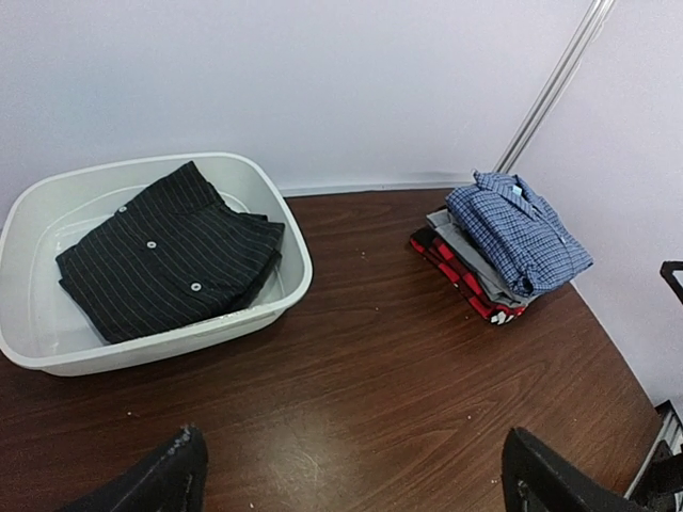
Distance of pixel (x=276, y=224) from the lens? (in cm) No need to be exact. About 44 centimetres
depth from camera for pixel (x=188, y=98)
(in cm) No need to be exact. About 41 centimetres
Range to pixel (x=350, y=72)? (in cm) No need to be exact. About 49 centimetres
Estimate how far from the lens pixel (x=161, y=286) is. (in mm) About 373 millimetres
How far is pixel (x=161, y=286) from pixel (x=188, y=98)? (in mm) About 246 millimetres
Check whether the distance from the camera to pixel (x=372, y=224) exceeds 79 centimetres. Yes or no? No
